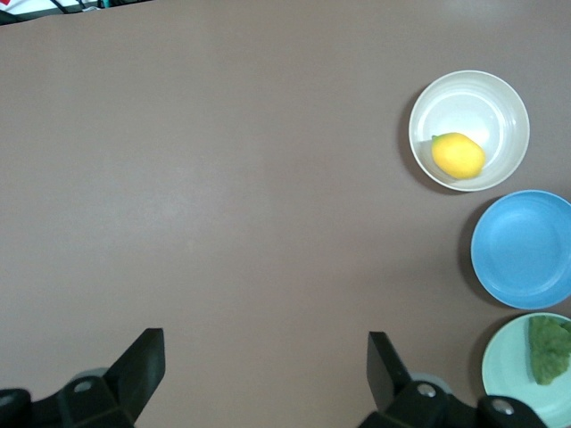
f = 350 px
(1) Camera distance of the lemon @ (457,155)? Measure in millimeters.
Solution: The lemon @ (457,155) sits about 536 mm away.
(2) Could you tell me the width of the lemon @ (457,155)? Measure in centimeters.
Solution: My estimate is 8 cm.
